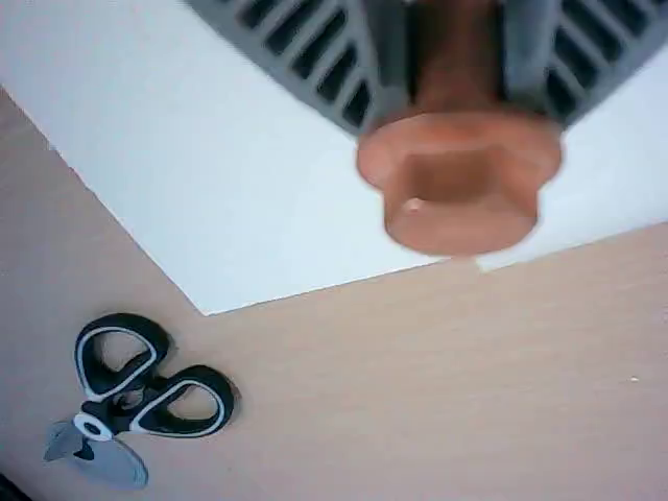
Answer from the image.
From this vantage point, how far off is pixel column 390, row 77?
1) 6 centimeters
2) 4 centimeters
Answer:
1
